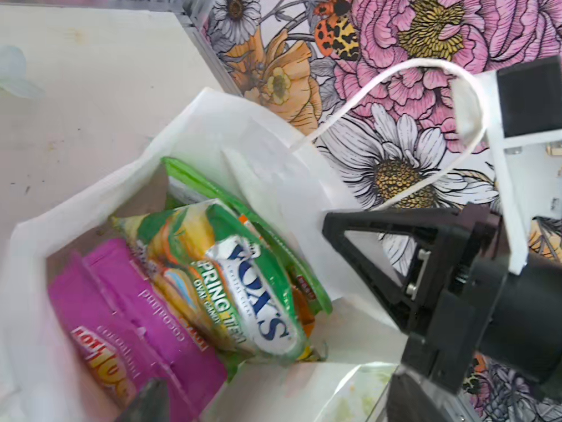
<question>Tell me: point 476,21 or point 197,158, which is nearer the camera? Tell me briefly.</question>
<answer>Of point 476,21 and point 197,158, the lower depth value goes to point 197,158.</answer>
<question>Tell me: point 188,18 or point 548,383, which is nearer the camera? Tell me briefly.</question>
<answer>Of point 188,18 and point 548,383, the lower depth value goes to point 548,383.</answer>
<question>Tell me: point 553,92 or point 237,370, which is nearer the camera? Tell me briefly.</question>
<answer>Of point 553,92 and point 237,370, the lower depth value goes to point 553,92.</answer>
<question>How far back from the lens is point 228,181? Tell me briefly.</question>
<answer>Looking through the camera, point 228,181 is about 285 millimetres away.</answer>
